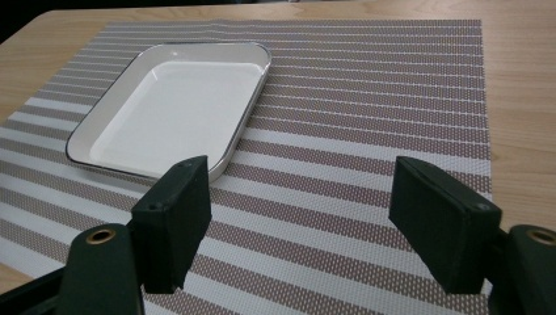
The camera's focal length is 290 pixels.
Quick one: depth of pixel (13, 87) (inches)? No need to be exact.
Roughly 14 inches.
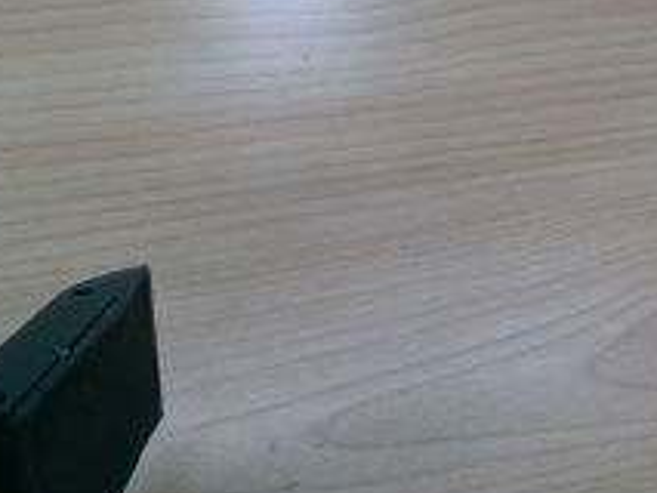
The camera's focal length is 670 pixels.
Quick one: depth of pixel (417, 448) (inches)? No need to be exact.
Roughly 5 inches.
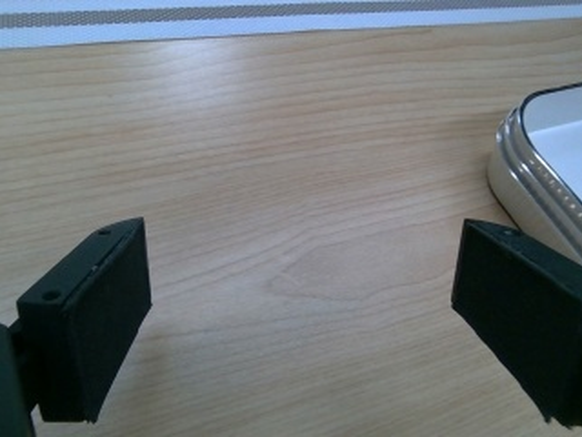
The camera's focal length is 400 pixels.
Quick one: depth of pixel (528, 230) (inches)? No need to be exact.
Roughly 6 inches.
